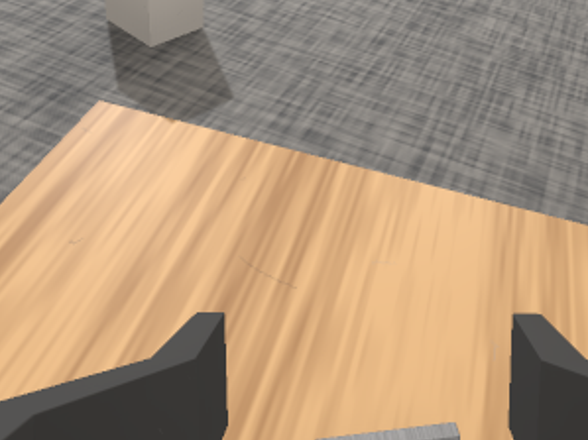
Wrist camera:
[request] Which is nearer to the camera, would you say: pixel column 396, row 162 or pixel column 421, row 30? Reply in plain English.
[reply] Pixel column 396, row 162, it seems.
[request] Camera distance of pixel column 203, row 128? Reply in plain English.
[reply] About 244 millimeters from the camera.
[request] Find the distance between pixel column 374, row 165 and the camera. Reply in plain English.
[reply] 239 millimeters.
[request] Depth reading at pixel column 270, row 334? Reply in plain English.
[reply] I'd estimate 183 millimeters.
